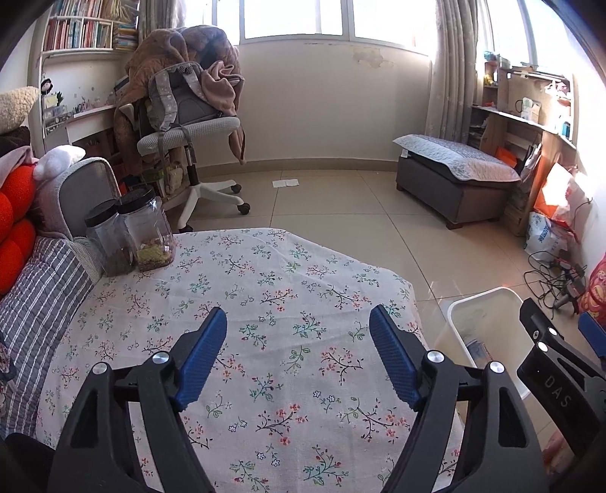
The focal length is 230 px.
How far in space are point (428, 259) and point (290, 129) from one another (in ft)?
4.42

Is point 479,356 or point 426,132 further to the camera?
point 426,132

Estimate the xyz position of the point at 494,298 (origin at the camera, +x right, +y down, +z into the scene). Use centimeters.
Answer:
(40.8, 9.8, 35.1)

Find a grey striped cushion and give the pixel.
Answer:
(37, 295)

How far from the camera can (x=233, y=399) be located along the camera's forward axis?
23.9 cm

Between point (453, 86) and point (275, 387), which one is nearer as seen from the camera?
point (275, 387)

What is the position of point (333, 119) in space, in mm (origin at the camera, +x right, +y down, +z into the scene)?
(265, -987, 1543)

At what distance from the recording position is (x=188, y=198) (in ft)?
3.77

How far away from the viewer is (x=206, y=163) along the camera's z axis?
5.709ft

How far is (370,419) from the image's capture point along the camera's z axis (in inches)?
8.08

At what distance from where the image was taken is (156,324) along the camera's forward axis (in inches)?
12.98

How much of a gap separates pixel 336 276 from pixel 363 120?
1.58 metres

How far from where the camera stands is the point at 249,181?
5.239ft

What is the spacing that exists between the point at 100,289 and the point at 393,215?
1.23 metres

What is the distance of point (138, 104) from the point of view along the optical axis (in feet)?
2.67

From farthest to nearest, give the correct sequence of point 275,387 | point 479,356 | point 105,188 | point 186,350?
point 105,188, point 479,356, point 275,387, point 186,350

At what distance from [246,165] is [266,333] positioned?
1670mm

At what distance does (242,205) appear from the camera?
1162 millimetres
